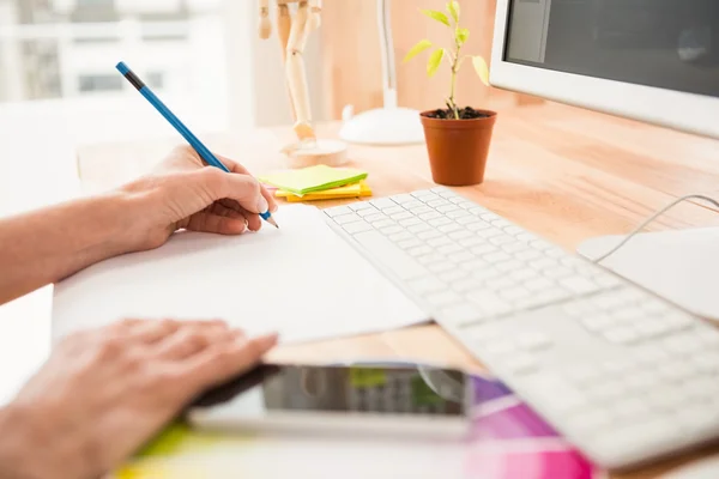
which is deeper the tablet device at column 340, row 400 or the blue pencil at column 179, row 126
a. the blue pencil
b. the tablet device
a.

Report the depth value at the keyboard key at column 390, row 255.
a. 28.2 in
b. 18.0 in
a.

What is the depth value of the green sticky note at column 313, row 179?
a. 16.9 in
b. 35.8 in
b.

What depth would a depth sensor at the camera report for pixel column 121, row 347?
a. 14.3 in
b. 23.1 in
b.

Compute the depth of the white paper sheet at column 243, row 284 in camera coordinates.
a. 13.0 in
b. 56.7 in
c. 27.1 in
c.

